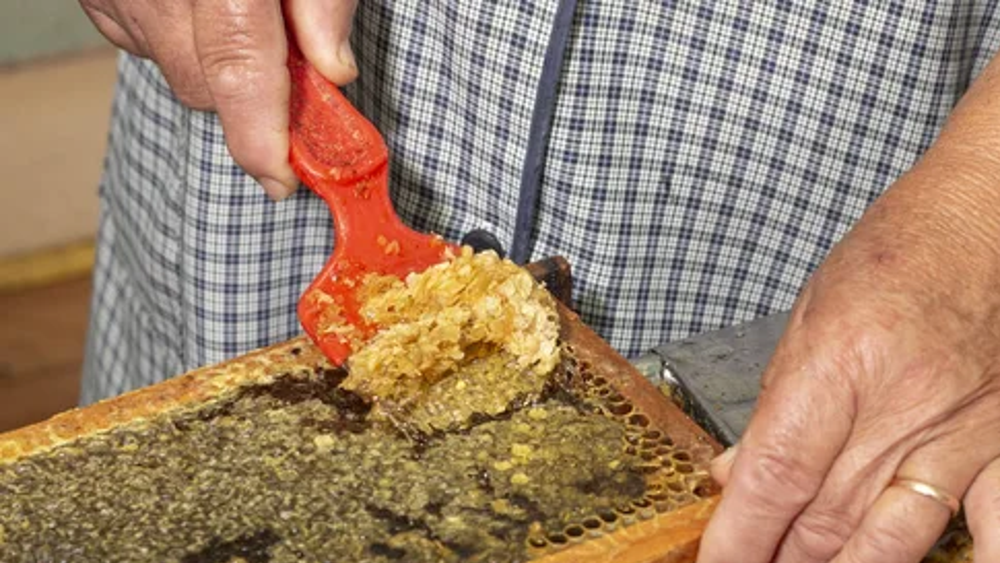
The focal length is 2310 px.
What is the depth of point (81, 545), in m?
0.80
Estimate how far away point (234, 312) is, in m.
1.10
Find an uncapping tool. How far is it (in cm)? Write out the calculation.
Position in the image: (351, 203)
Endpoints: (289, 34), (368, 335)
Apparent span = sqrt((368 - 289)^2 + (335 - 34)^2) = 311 px
Physical span: about 12.0 cm
Distance from the camera = focal length * physical span / apparent span = 2310 * 12.0 / 311 = 89.1 cm
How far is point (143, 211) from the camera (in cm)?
116.2
